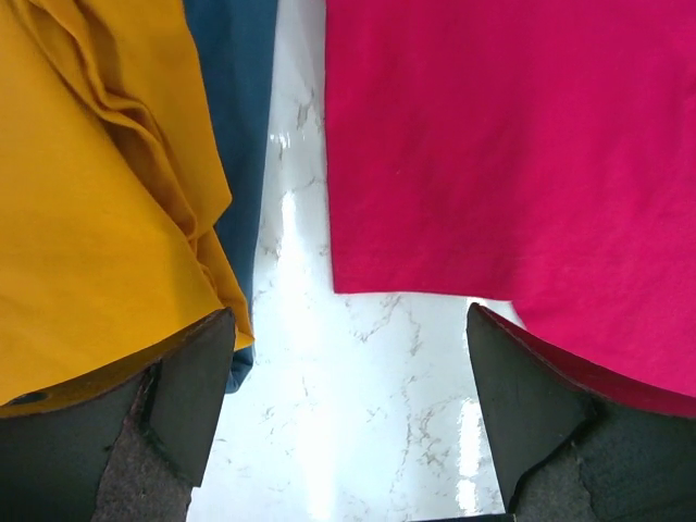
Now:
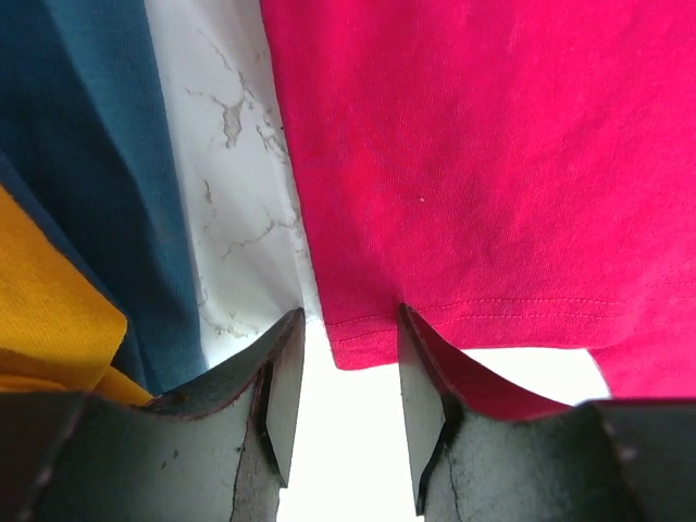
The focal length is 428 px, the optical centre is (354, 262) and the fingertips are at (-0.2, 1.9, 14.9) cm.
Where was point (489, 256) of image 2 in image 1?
[439, 218]
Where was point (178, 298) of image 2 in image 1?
[257, 203]
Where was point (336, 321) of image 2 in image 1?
[339, 253]
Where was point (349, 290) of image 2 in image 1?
[349, 231]
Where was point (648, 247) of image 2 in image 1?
[540, 219]
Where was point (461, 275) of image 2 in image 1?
[421, 231]
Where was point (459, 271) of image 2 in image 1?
[420, 227]
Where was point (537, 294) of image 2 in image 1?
[471, 249]
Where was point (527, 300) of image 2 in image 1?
[465, 254]
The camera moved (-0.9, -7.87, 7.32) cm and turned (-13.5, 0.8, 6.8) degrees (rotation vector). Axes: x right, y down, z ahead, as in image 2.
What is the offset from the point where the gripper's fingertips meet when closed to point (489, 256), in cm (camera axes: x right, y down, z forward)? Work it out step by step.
Match in image 1: (439, 218)
Lens distortion: small
Corrected for the turn = (439, 218) rotated by (13.5, -0.8, -6.8) degrees = (425, 102)
Shift in y = 102 - 256 = -154 px
Pixels from centre = 102 - 262 = -160 px
Depth = (focal length × move down - pixels from centre × move ahead) / shift = (428 × (-7.87) - (-160) × 7.32) / (-154) = (-3368.36 - (-1171.2)) / (-154) = -2197.16 / (-154) = 14.3 cm
Right of the camera = (x - centre x) × depth / focal length = (489 - 354) × 14.3 / 428 = 4.5 cm
Down from the camera = (y - centre y) × depth / focal length = (256 - 262) × 14.3 / 428 = -0.2 cm
Offset = (right, down, depth) - fingertips = (4.5, -0.2, 14.3) - (-0.2, 1.9, 14.9) = (4.7, -2.1, -0.6) cm
Would the fingertips close on that exact spot? maybe
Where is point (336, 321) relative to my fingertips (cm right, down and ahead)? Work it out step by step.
Match in image 1: (339, 253)
Lens distortion: small
Corrected for the turn = (339, 253) rotated by (13.5, -0.8, -6.8) degrees = (325, 152)
Shift in y = 152 - 321 = -169 px
Pixels from centre = 152 - 262 = -110 px
Depth = (focal length × move down - pixels from centre × move ahead) / shift = (428 × (-7.87) - (-110) × 7.32) / (-169) = (-3368.36 - (-805.2)) / (-169) = -2563.16 / (-169) = 15.2 cm
Right of the camera = (x - centre x) × depth / focal length = (336 - 354) × 15.2 / 428 = -0.6 cm
Down from the camera = (y - centre y) × depth / focal length = (321 - 262) × 15.2 / 428 = 2.1 cm
Offset = (right, down, depth) - fingertips = (-0.6, 2.1, 15.2) - (-0.2, 1.9, 14.9) = (-0.4, 0.2, 0.3) cm
Would the fingertips close on that exact spot? yes
